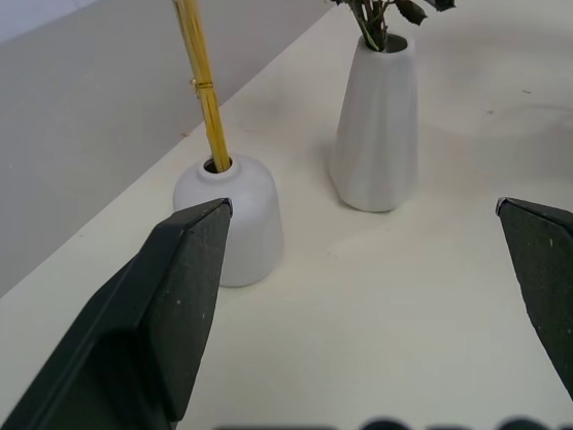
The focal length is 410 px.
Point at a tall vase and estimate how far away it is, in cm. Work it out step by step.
Position in the image: (373, 164)
Endpoints: (339, 123), (416, 123)
Apparent span = 416 - 339 = 77 px
True span ≈ 5.9 cm
Distance from the camera = focal length × true span / apparent span = 410 × 5.9 / 77 = 31.4 cm
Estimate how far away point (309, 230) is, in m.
0.34
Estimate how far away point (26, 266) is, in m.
0.32
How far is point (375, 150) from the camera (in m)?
0.31
